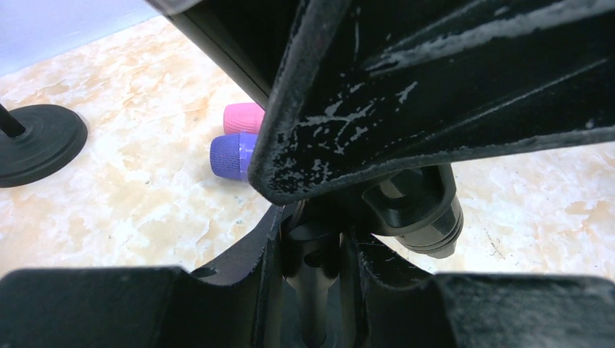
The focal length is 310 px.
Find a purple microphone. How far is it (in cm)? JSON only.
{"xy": [231, 145], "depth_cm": 29.4}
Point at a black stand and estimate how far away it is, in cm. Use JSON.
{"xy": [43, 134], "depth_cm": 33.2}
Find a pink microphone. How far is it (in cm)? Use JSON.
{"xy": [244, 114], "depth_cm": 32.9}
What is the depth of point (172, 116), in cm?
38.3
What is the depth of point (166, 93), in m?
0.410
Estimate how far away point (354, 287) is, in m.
0.085
